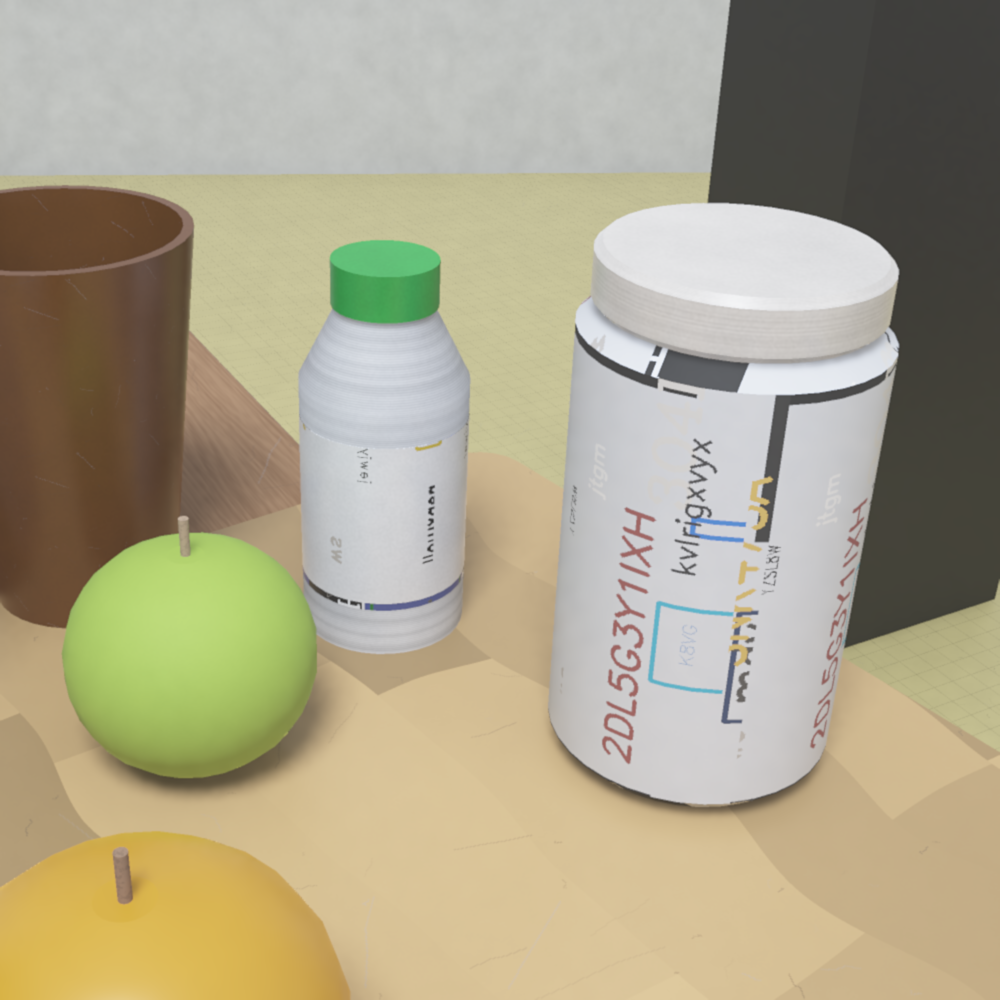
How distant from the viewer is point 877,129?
1.33 meters

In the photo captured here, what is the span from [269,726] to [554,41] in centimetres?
293.3

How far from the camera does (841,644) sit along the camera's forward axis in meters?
0.37

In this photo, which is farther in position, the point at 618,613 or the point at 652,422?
the point at 618,613

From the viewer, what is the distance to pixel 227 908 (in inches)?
9.79

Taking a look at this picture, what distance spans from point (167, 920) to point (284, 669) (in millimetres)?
120

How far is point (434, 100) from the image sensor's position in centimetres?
312.6

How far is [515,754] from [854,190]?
41.81 inches

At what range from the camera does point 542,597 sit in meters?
0.46

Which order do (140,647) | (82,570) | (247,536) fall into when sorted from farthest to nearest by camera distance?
(247,536)
(82,570)
(140,647)

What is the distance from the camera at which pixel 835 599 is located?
356mm

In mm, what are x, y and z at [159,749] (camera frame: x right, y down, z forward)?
(-82, 60, 354)

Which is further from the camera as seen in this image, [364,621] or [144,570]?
[364,621]

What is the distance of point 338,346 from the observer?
39.8cm

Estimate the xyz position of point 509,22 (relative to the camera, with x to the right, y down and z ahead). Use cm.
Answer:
(2.0, -99.2, 307.4)

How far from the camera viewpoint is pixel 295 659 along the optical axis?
364mm

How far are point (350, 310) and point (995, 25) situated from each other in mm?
1133

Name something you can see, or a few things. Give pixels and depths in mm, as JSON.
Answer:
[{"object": "bottle", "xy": [384, 455], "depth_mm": 401}, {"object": "jar", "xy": [716, 495], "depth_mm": 329}]
